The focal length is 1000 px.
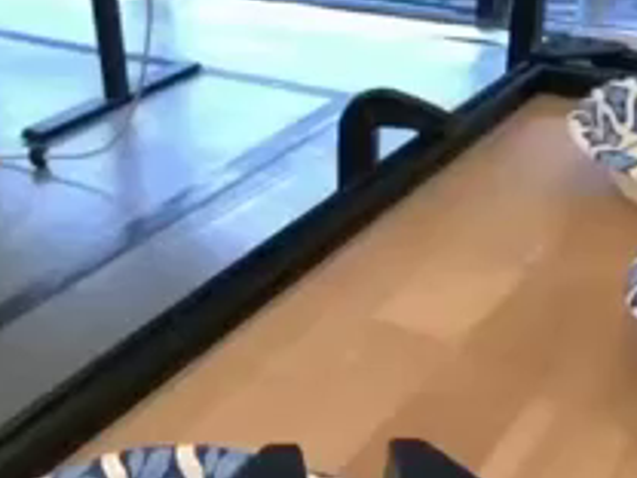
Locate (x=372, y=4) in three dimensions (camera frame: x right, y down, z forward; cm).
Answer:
(19.2, -87.9, 385.2)

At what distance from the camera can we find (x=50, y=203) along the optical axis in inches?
102.86

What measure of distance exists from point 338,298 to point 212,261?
1833 millimetres

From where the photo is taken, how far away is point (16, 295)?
7.178 ft

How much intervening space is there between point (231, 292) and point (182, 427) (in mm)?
94

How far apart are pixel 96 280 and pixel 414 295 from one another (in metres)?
1.818

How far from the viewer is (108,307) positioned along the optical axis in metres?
2.148

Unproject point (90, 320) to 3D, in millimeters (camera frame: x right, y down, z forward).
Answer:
(-493, 176, 2097)

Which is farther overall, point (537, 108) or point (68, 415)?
point (537, 108)

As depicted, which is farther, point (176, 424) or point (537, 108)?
point (537, 108)

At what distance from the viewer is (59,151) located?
2.926 meters

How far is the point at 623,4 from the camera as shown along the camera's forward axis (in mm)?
3292

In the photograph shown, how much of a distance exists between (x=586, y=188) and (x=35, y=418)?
0.377 metres

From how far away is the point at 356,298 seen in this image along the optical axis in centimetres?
51.5

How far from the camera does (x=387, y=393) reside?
1.457 ft

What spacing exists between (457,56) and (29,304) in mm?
1958

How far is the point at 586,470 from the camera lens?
39.7cm

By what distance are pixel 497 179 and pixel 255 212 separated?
1914 millimetres

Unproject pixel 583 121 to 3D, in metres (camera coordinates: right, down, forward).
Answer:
(0.164, -0.072, 0.638)

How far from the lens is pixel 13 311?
2133 mm
